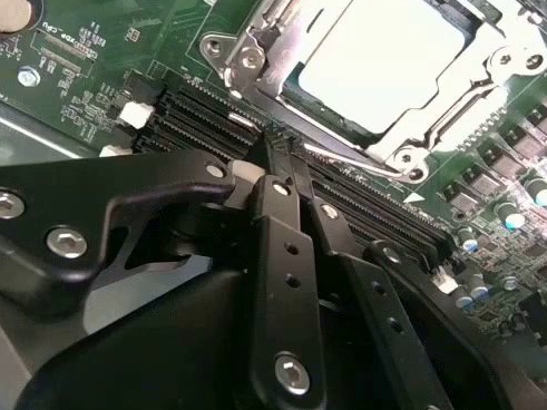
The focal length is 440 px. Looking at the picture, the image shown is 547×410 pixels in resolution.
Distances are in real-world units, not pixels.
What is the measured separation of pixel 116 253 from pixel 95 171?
1.8cm

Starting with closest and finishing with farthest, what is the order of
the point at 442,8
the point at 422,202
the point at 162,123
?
the point at 442,8, the point at 162,123, the point at 422,202

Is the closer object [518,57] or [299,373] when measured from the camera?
[299,373]

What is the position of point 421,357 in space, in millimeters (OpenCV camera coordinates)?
(26, 27, 82)

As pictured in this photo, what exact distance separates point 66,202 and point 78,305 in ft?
0.060

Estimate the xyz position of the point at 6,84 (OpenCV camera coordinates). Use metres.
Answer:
(-0.100, -0.045, 0.156)

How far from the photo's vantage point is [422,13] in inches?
5.30

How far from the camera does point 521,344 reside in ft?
0.762

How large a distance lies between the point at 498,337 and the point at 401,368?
201mm

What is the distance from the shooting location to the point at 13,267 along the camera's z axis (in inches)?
2.46

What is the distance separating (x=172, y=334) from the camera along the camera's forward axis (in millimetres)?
68

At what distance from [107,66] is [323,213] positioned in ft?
0.307

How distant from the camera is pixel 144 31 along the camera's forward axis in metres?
0.145

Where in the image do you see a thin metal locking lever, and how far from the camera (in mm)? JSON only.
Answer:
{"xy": [349, 159], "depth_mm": 176}

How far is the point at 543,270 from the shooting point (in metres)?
0.214

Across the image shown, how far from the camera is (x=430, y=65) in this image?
146 millimetres

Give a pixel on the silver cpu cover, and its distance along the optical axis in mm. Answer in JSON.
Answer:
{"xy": [275, 12], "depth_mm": 136}

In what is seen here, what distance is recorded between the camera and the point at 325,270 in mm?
106

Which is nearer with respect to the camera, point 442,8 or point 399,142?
point 442,8
